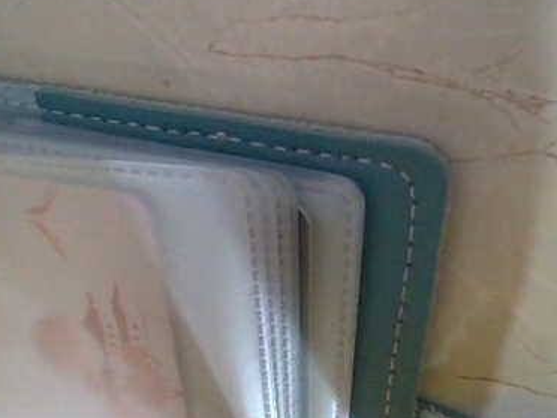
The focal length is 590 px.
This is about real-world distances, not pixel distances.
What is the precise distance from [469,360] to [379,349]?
0.044 feet

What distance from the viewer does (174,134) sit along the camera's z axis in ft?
0.258

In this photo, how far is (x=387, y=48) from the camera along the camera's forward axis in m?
0.066

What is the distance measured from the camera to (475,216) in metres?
0.071

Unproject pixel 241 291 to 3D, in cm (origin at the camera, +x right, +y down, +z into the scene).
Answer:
(-0.5, 1.1, 7.5)

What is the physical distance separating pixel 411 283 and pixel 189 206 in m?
0.029

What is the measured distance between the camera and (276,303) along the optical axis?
0.076m

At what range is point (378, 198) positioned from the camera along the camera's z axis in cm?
7.1

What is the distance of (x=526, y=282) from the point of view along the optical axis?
0.236 ft

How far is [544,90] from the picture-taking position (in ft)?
0.201

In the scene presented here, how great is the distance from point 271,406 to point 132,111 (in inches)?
1.78

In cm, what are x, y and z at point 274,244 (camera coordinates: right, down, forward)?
(0.0, 0.4, 7.2)

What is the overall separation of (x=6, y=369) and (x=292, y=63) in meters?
0.069

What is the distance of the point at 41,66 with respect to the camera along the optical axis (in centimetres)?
8.6

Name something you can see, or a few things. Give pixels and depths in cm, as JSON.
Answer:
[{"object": "pale card", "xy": [65, 304], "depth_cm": 8.7}]
